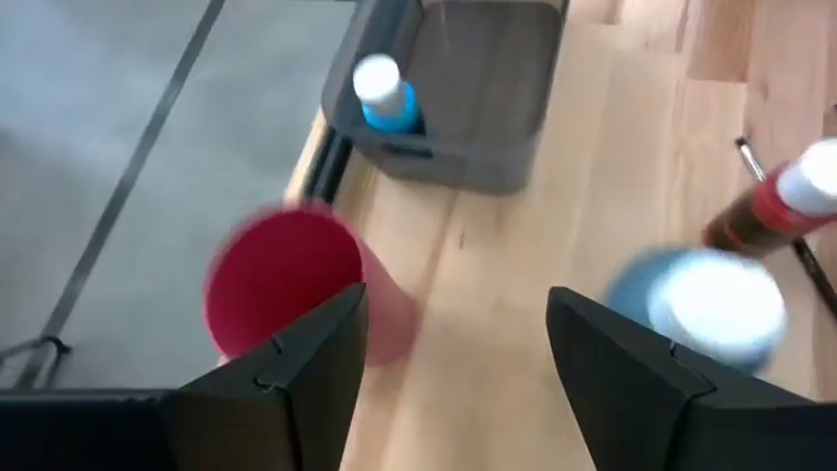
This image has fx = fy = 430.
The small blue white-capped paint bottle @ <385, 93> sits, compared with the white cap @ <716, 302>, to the left in the photo.
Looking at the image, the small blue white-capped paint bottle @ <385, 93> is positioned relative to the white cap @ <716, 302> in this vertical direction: up.
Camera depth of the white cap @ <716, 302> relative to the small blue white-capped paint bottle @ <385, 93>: closer.
